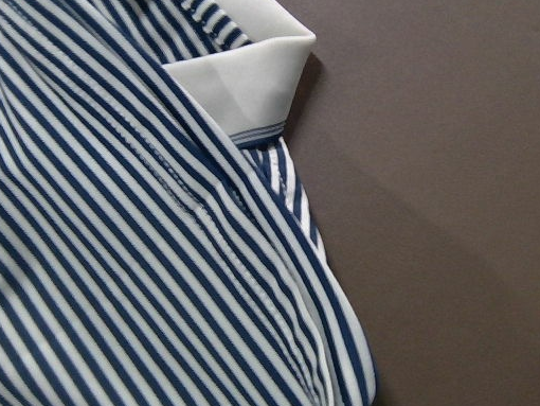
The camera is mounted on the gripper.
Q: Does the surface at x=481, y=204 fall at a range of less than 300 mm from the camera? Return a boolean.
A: True
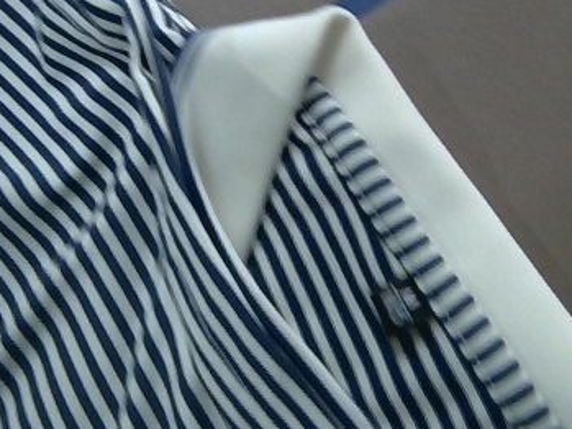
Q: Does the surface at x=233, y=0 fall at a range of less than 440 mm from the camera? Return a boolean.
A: True
